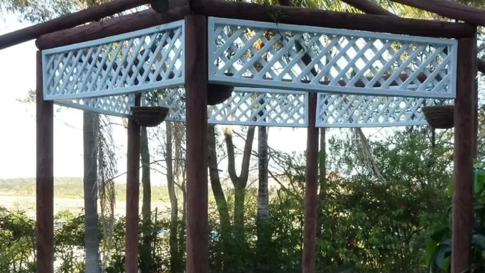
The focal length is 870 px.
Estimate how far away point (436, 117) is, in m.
6.10
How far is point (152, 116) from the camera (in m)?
7.14
